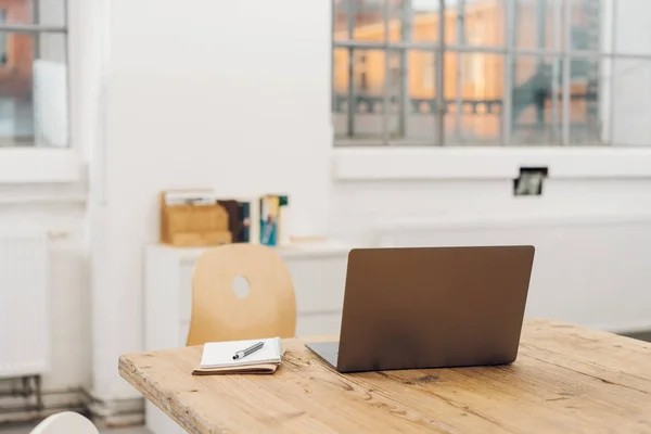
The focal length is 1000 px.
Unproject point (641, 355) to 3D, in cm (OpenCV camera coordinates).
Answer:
(76, 33, 241)

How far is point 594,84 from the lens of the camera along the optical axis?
610 centimetres

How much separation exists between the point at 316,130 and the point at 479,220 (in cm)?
109

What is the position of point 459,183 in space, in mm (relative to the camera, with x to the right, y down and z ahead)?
(721, -178, 5395)

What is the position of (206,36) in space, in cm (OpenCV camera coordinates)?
(-54, -83, 458)

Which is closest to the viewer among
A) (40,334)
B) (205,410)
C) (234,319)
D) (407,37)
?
(205,410)

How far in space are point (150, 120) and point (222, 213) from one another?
529mm

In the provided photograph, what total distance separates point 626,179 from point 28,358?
3530 mm

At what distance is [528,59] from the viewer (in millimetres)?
5879

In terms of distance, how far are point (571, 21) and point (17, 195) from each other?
11.2 ft

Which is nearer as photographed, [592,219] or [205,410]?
[205,410]

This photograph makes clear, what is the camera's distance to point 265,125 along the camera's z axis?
4.74 meters

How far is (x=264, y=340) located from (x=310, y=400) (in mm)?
493

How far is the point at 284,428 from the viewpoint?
1753 mm

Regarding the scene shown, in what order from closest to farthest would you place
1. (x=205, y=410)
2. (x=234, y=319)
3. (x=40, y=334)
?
1. (x=205, y=410)
2. (x=234, y=319)
3. (x=40, y=334)

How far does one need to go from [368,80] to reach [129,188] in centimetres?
161

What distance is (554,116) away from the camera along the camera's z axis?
600cm

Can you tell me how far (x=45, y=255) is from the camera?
172 inches

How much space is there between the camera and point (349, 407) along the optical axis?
189cm

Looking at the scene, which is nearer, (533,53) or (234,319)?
(234,319)

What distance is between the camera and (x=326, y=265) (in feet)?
14.5

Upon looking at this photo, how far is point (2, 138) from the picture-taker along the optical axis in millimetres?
4625

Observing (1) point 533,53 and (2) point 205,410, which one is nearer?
(2) point 205,410
